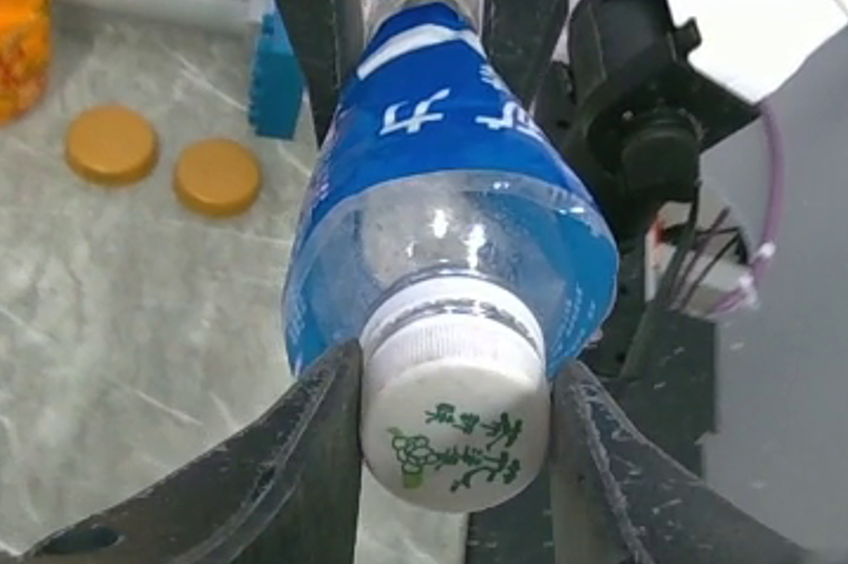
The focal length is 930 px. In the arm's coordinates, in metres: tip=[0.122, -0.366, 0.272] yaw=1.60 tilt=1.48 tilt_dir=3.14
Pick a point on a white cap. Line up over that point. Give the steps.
White cap: pixel (454, 369)
Spot straight below the gripper: (465, 377)
Offset right in the image ≈ -0.006 m
Offset up in the image ≈ -0.008 m
Image right, in the arm's axes = (cos(yaw), sin(yaw)) = (cos(1.60), sin(1.60)) = (-0.029, 1.000)
Image up, in the arm's axes = (-sin(yaw), cos(yaw)) = (-1.000, -0.029)
Move = offset right · image right + offset up · image up = -0.006 · (-0.029, 1.000) + (-0.008) · (-1.000, -0.029) = (0.008, -0.006) m
Goal = tip + move = (0.122, -0.366) + (0.008, -0.006) = (0.130, -0.372) m
Length of the move = √(0.008² + (-0.006)²) = 0.010 m
Already lined up (within 0.02 m)? 0.010 < 0.02, so yes
